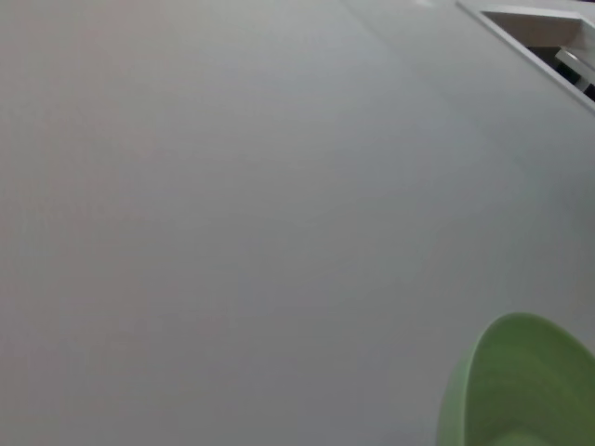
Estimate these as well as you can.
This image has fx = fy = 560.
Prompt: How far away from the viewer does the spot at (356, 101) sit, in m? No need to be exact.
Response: ~0.84 m

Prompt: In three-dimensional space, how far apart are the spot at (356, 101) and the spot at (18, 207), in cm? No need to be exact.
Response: ~50 cm

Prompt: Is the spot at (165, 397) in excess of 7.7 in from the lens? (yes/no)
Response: yes

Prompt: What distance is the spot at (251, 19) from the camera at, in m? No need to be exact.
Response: ~0.91 m

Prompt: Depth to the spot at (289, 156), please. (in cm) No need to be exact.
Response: ~70 cm

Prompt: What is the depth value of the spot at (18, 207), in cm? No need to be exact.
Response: ~52 cm

